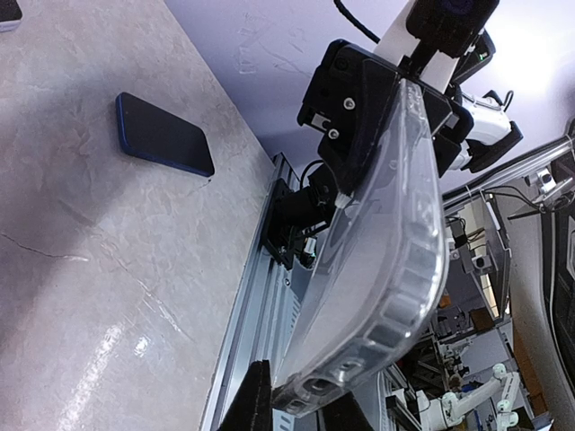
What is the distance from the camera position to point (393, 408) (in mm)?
604

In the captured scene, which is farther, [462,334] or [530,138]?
[462,334]

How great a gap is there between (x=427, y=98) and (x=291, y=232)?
351 millimetres

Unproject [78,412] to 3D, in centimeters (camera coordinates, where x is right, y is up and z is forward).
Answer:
(-12.1, -11.3, 12.9)

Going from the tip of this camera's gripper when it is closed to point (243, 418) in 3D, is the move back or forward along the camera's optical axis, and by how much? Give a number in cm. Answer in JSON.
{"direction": "back", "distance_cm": 3.1}

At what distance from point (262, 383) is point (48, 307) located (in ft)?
0.501

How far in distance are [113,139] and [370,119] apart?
230 millimetres

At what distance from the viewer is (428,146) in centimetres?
8.1

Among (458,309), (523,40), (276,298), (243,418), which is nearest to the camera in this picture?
(243,418)

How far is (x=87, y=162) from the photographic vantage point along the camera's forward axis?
21.6 centimetres

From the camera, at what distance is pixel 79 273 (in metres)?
0.176

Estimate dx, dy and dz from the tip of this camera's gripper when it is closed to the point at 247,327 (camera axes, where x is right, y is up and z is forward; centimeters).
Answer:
(-4.5, -6.7, 22.5)

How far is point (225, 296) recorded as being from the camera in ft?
1.021

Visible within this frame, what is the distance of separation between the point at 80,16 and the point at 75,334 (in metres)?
0.325

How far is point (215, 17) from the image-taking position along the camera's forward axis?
1.779 feet

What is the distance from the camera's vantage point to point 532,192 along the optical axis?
25.38 inches

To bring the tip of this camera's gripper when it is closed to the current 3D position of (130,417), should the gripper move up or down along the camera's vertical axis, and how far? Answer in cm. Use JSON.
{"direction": "down", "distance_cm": 7.9}

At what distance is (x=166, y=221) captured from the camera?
0.280m

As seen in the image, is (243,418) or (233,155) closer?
(243,418)

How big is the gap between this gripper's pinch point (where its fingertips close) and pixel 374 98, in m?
0.122

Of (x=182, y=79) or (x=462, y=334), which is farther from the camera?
(x=462, y=334)

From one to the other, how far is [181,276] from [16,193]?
0.513 feet

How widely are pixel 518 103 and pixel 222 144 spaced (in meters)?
0.650

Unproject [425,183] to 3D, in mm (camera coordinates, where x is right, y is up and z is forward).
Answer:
(29, 7, 64)

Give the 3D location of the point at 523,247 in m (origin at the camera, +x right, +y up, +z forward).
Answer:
(3.499, -0.469, 3.828)

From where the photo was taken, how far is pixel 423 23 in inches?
5.05

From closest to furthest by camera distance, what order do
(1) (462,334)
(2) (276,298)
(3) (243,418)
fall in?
(3) (243,418) → (2) (276,298) → (1) (462,334)
